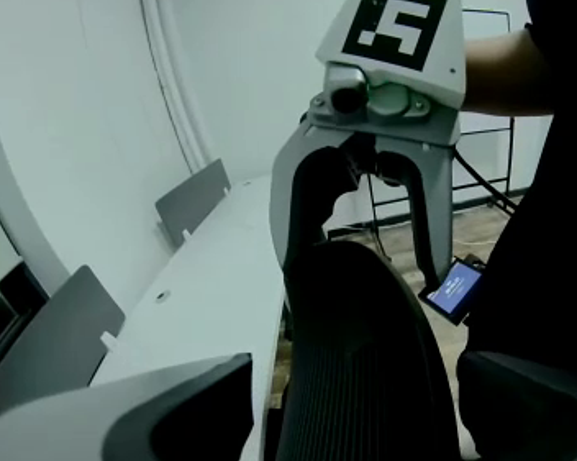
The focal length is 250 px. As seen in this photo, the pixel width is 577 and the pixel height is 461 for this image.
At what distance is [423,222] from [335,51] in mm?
125

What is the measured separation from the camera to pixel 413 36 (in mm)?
112

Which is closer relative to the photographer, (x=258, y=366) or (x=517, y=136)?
(x=258, y=366)

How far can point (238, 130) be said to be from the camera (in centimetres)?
187.1

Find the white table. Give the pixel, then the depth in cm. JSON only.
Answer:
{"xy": [207, 287], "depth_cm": 89.2}

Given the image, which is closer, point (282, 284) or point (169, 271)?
point (282, 284)

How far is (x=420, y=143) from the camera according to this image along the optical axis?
0.460ft

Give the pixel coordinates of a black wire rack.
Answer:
(494, 133)

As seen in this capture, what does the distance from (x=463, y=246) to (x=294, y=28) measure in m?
2.111

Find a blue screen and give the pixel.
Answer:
(454, 287)

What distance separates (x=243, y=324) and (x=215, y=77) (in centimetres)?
174.9

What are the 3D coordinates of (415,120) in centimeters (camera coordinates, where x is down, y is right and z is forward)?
(-7.3, 7.9, 13.8)

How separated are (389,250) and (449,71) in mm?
1983

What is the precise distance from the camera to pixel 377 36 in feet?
0.406

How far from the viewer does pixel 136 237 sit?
1118 millimetres

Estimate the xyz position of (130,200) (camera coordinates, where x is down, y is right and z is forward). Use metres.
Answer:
(-0.135, -0.742, 1.126)

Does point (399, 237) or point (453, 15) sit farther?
point (399, 237)

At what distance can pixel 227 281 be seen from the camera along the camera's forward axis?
35.19 inches

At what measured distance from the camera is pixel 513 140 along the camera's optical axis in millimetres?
1638

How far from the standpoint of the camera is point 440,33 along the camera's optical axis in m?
0.104
